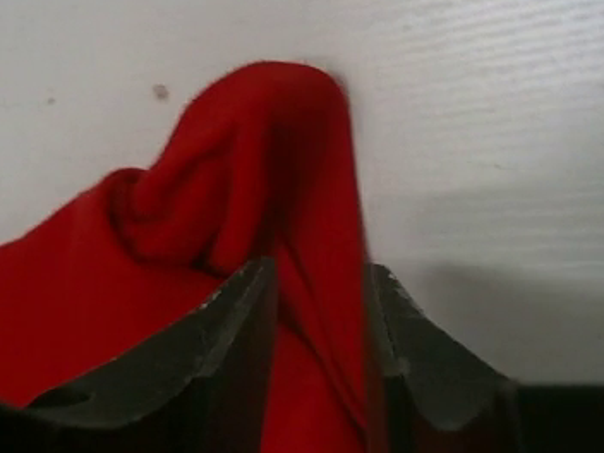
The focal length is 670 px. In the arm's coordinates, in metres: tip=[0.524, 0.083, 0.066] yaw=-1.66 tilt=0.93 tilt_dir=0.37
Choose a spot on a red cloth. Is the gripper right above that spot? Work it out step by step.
Red cloth: pixel (253, 175)
Going straight down, the gripper lands at: (406, 254)
Gap right in the image ≈ -0.040 m
Gap up in the image ≈ 0.022 m
Image right, in the arm's axes = (cos(yaw), sin(yaw)) = (cos(-1.66), sin(-1.66)) = (-0.089, -0.996)
Image up, in the arm's axes = (-sin(yaw), cos(yaw)) = (0.996, -0.089)
Move = gap right * image right + gap up * image up = -0.040 * (-0.089, -0.996) + 0.022 * (0.996, -0.089) = (0.025, 0.038) m
New position = tip + move = (0.524, 0.083) + (0.025, 0.038) = (0.549, 0.121) m
Distance to move = sqrt(0.025^2 + 0.038^2) = 0.045 m
Lined up (within 0.02 m)? 0.045 >= 0.02, so no
